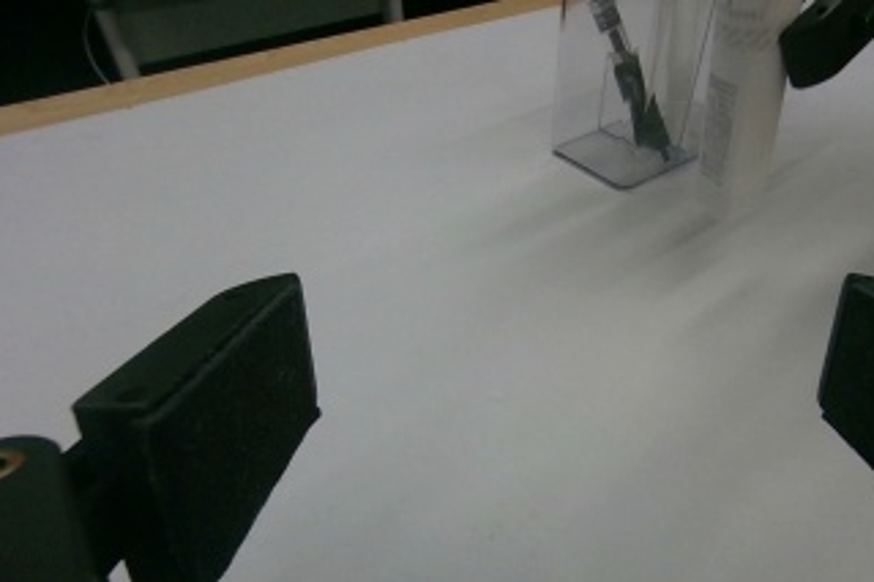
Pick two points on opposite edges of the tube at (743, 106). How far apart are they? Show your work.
True span ~ 2.4 cm
Endpoints: (706, 102), (779, 110)
Span in the image = sqrt((779 - 706)**2 + (110 - 102)**2) = 73 px
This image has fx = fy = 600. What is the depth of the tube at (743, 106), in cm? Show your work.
Distance = focal length * true span / span in the image = 600 * 2.4 / 73 = 19.7 cm
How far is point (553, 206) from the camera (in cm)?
30.6
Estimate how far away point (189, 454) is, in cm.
6.4
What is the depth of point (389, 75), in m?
0.426
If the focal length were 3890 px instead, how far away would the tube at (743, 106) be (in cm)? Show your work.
Distance = focal length * true span / span in the image = 3890 * 2.4 / 73 = 127.9 cm
